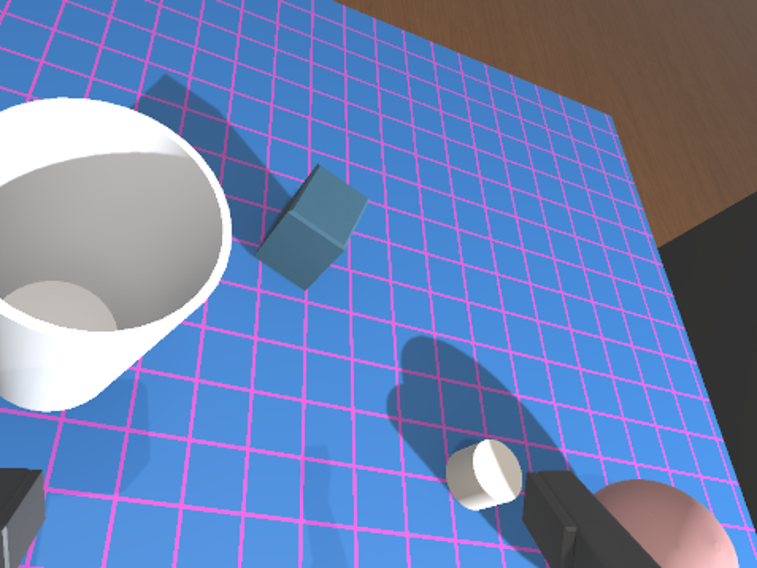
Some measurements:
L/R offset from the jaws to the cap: 9 centimetres right.
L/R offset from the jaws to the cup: 8 centimetres left.
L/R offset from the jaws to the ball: 17 centimetres right.
